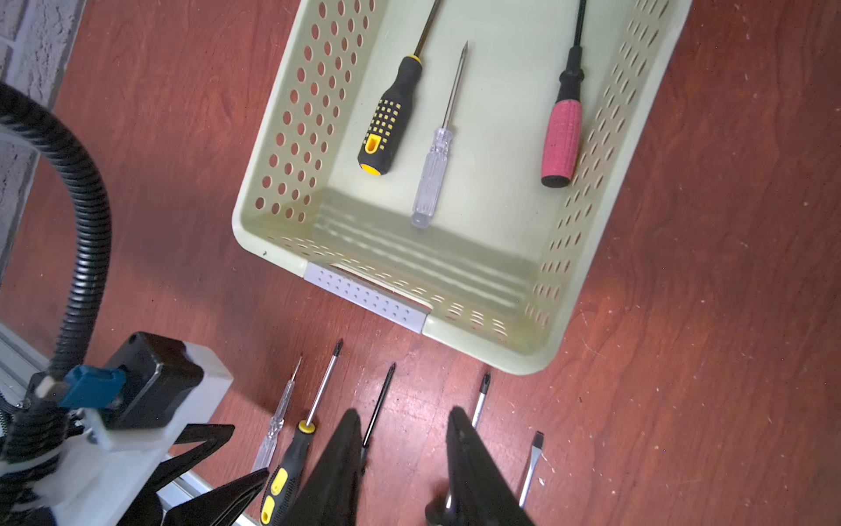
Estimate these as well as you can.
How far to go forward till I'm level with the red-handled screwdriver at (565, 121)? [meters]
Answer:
0.164 m
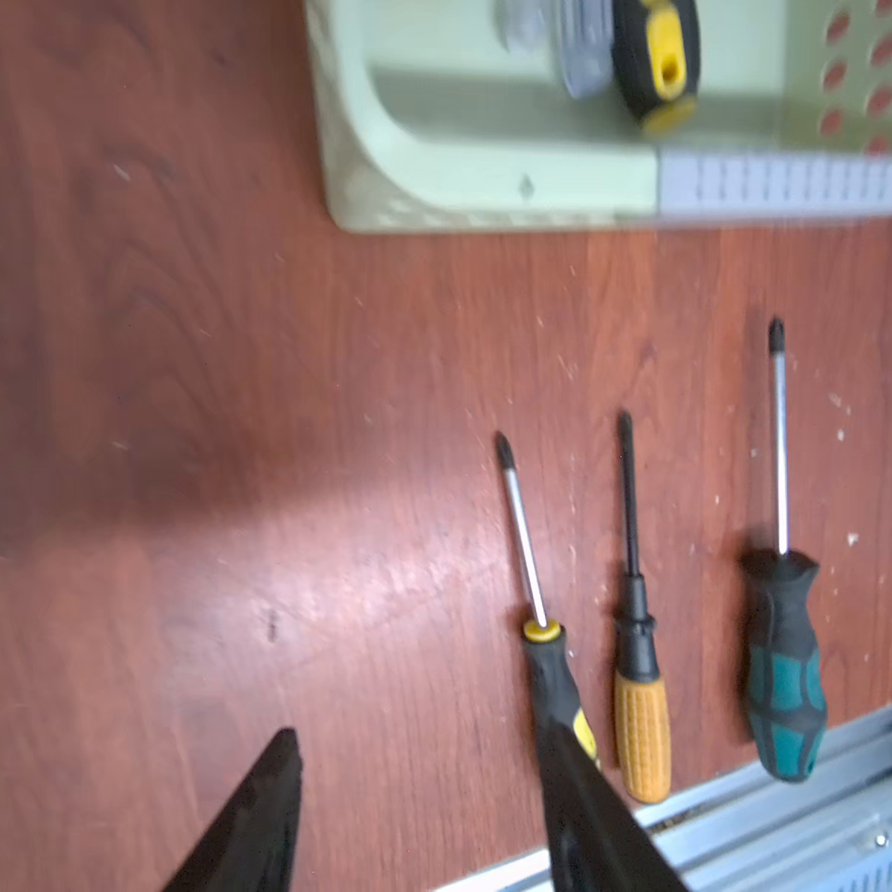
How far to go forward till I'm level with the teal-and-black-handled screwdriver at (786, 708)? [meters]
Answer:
0.092 m
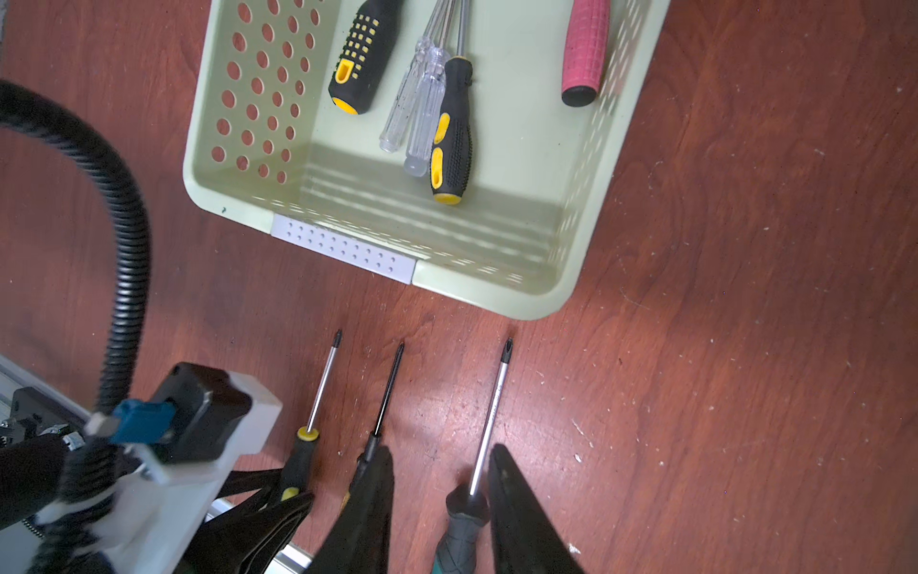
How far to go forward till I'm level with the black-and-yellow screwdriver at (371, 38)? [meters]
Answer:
0.190 m
